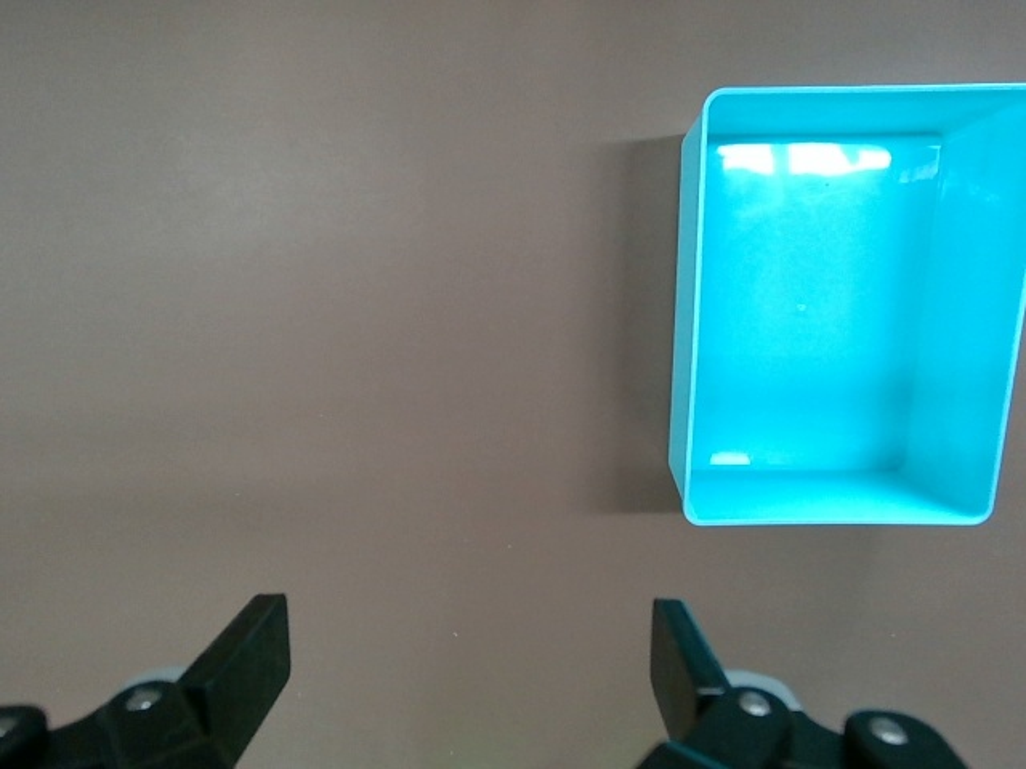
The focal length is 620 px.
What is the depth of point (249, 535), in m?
0.60
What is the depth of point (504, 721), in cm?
64.0
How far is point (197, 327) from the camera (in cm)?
56.2
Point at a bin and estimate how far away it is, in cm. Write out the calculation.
Pixel: (690, 321)
Edge pixels: (846, 87), (846, 524)
Size in pixels = 524 - 87 = 437 px
Physical size ≈ 31.6 cm
Depth = focal length * physical size / size in pixels = 620 * 31.6 / 437 = 44.8 cm
